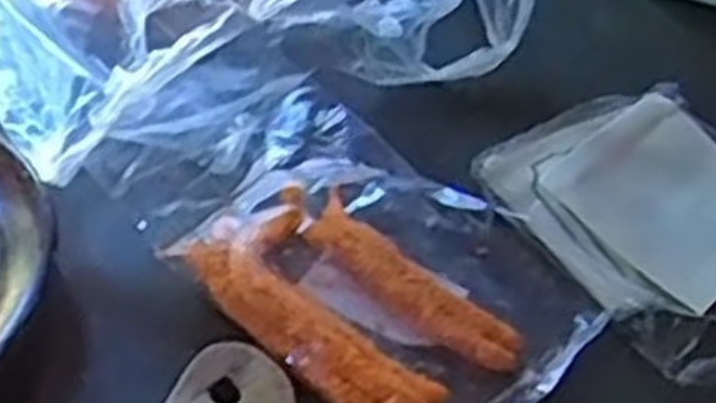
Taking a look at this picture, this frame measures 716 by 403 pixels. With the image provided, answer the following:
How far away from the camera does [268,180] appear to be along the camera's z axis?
0.57 meters

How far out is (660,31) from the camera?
27.48 inches

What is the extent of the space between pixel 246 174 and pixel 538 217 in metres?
0.15

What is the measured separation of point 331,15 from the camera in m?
0.61

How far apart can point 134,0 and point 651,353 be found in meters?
0.31

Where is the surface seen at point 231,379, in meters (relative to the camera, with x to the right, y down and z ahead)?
(-0.054, 0.076, 0.496)

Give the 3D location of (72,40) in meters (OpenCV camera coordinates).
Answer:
(-0.149, -0.084, 0.601)

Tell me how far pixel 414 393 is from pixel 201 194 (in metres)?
0.15

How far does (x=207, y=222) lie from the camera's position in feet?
1.80

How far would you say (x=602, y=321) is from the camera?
0.54m

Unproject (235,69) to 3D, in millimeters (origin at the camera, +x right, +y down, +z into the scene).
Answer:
(-66, -72, 626)

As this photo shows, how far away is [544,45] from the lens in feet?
2.17

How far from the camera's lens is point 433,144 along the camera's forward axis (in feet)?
2.03

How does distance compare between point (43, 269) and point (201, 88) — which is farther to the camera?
point (201, 88)

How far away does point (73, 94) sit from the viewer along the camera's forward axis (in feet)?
1.93

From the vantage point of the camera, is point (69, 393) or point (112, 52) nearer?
point (69, 393)

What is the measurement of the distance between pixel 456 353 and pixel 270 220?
0.11 metres

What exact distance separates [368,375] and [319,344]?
2.6 cm

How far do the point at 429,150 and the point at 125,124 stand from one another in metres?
0.16

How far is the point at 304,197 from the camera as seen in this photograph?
56.3 centimetres

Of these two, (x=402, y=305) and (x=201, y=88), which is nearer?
(x=402, y=305)
